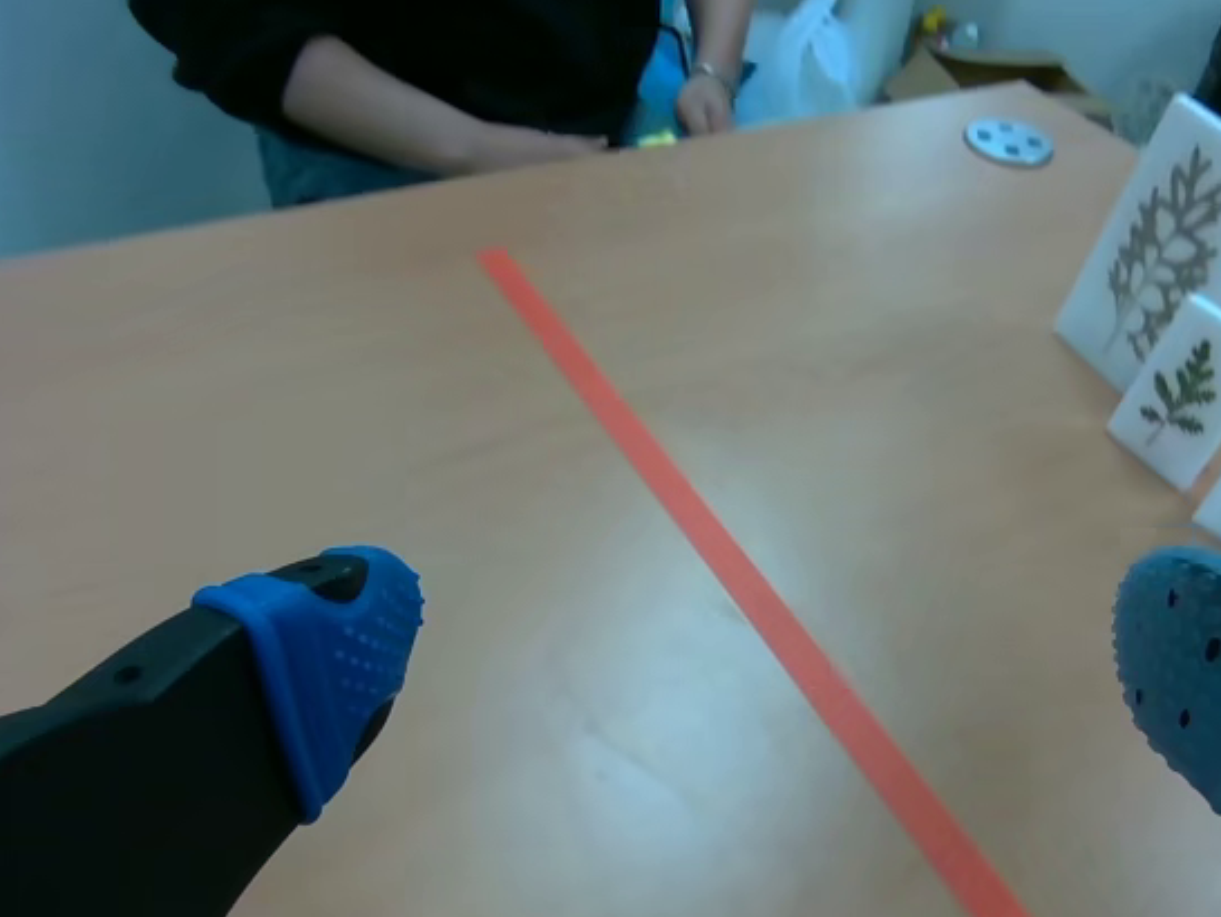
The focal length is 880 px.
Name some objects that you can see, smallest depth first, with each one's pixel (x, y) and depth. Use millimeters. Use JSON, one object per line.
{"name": "white disc with holes", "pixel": [996, 139], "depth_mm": 736}
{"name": "cardboard box", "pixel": [929, 70], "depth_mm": 1770}

